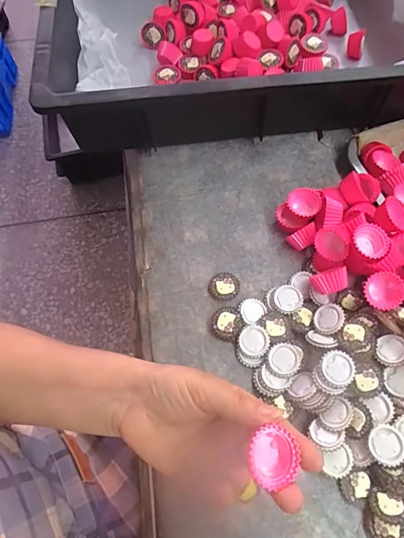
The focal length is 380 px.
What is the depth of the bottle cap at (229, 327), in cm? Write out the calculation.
Edge pixels: (209, 324), (245, 325)
Real size: about 3.3 cm
Apparent size = sqrt((245 - 209)^2 + (325 - 324)^2) = 36 px
Depth = focal length * real size / apparent size = 380 * 3.3 / 36 = 34.8 cm
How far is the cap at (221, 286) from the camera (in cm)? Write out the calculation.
Edge pixels: (207, 286), (240, 286)
Real size: about 3.1 cm
Apparent size = 240 - 207 = 33 px
Depth = focal length * real size / apparent size = 380 * 3.1 / 33 = 35.7 cm
